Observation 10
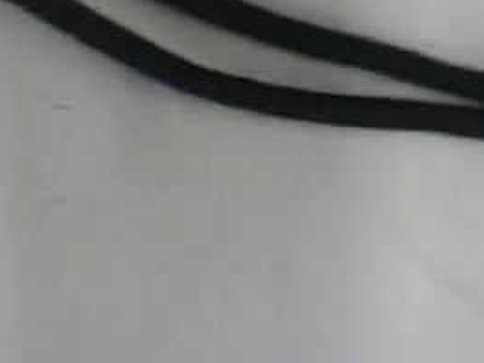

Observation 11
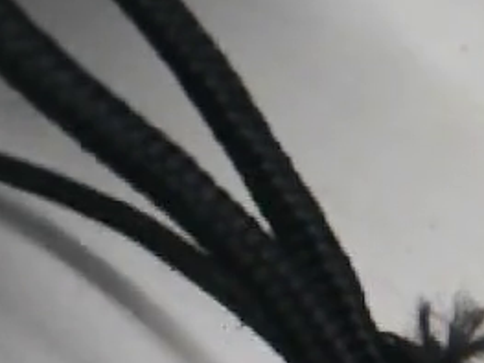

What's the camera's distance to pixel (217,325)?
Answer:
Approximately 25.2cm
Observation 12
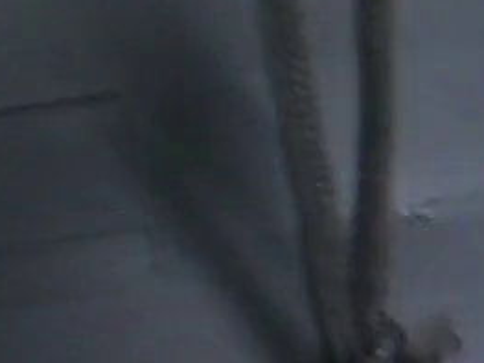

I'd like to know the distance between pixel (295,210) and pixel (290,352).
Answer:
Approximately 3.6cm
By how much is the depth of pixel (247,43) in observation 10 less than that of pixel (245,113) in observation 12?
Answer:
3.5cm
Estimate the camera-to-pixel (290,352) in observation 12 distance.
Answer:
Approximately 21.4cm
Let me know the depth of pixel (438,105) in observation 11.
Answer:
Approximately 30.6cm
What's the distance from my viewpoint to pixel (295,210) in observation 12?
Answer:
Approximately 22.6cm
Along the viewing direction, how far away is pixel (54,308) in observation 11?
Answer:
Approximately 24.5cm
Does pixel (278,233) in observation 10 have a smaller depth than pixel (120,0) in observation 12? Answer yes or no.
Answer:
Yes
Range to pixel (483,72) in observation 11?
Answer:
Approximately 31.7cm
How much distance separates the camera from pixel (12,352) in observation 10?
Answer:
Approximately 23.1cm
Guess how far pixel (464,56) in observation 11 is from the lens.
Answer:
Approximately 31.7cm
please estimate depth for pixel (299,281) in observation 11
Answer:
Approximately 11.3cm
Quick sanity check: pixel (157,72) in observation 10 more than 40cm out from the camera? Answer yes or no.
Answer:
No
